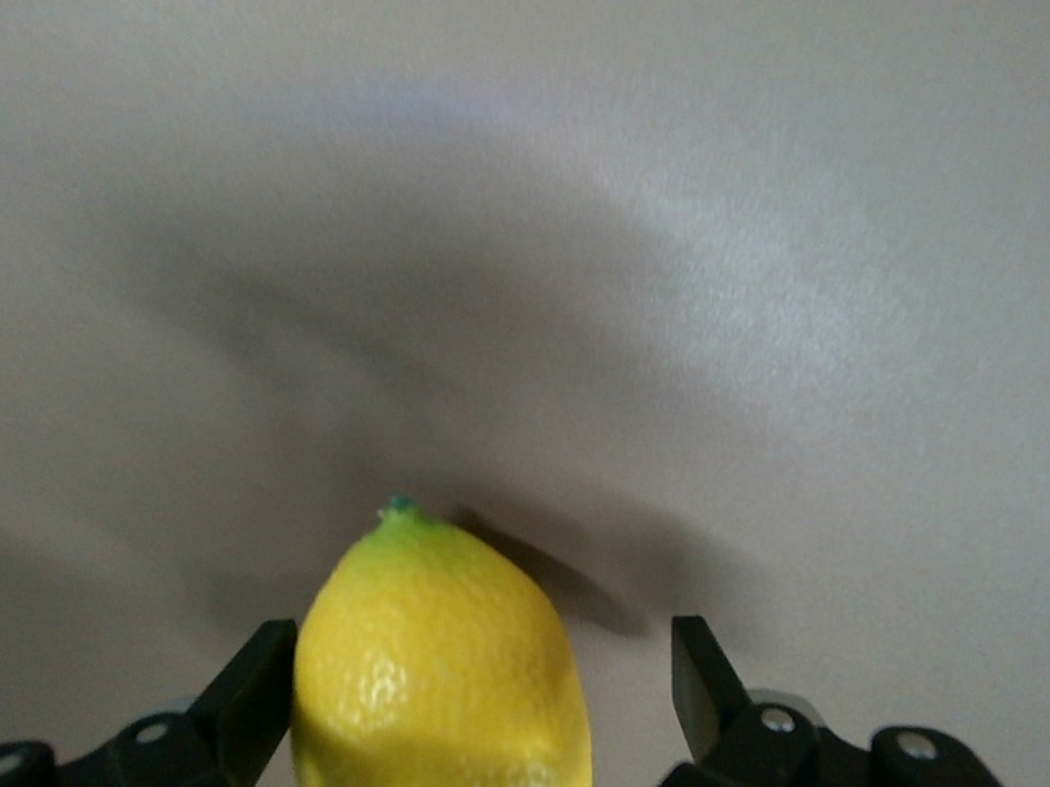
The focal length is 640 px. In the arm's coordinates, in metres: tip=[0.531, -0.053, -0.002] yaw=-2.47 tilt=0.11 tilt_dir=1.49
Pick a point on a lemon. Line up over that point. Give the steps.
Lemon: pixel (440, 673)
Where the gripper would land: (487, 626)
Gap right in the image: about -0.002 m
Gap up in the image: about 0.020 m, after correcting for the viewing angle (in raw pixels, the point is below the landing spot)
Image right, in the arm's axes = (cos(yaw), sin(yaw)) = (cos(-2.47), sin(-2.47)) = (-0.783, -0.622)
Image up, in the arm's axes = (-sin(yaw), cos(yaw)) = (0.622, -0.783)
Move = gap right * image right + gap up * image up = -0.002 * (-0.783, -0.622) + 0.020 * (0.622, -0.783) = (0.014, -0.014) m
New position = tip + move = (0.531, -0.053) + (0.014, -0.014) = (0.545, -0.067) m
Length of the move = sqrt(0.014^2 + (-0.014)^2) = 0.01980 m
Lined up already (within 0.02 m)? 0.01980 < 0.02, so yes
